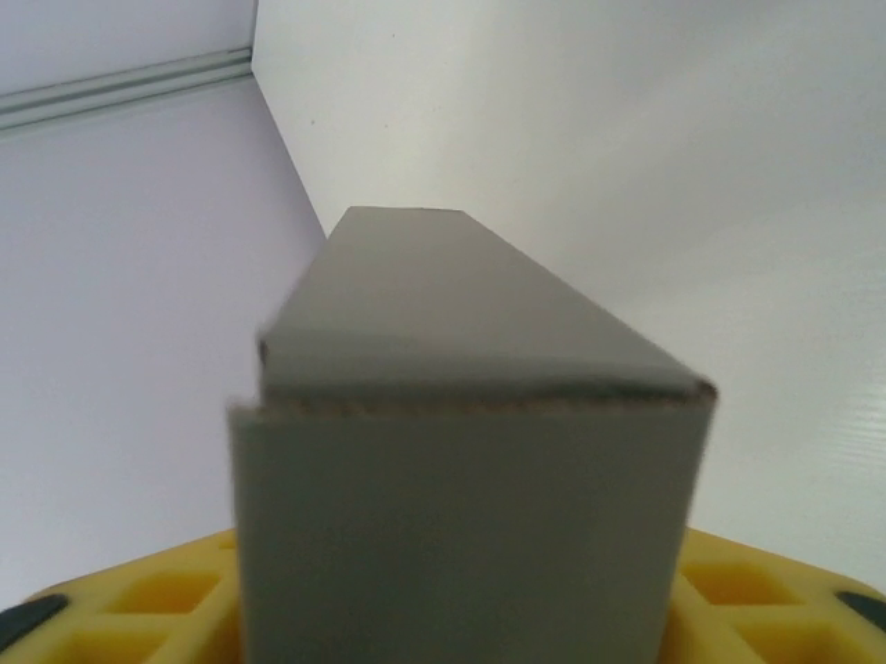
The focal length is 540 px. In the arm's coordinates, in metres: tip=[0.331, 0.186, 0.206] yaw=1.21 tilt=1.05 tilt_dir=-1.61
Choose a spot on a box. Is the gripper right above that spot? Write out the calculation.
Box: pixel (464, 512)
Going straight down, the gripper lands: right of the picture
Error right in the picture ≈ 0.017 m (as if seen from straight overhead; perspective puts the point's pixel left of the landing spot)
Error up in the picture ≈ 0.043 m
Picture right, in the arm's axes = (cos(yaw), sin(yaw)) = (cos(1.21), sin(1.21)) = (0.353, 0.936)
Picture up, in the arm's axes = (-sin(yaw), cos(yaw)) = (-0.936, 0.353)
Move = error right * picture right + error up * picture up = 0.017 * (0.353, 0.936) + 0.043 * (-0.936, 0.353) = (-0.034, 0.031) m
New position = tip + move = (0.331, 0.186) + (-0.034, 0.031) = (0.297, 0.217) m
Distance to move = sqrt((-0.034)^2 + 0.031^2) = 0.046 m
Lined up (within 0.02 m)? 0.046 >= 0.02, so no
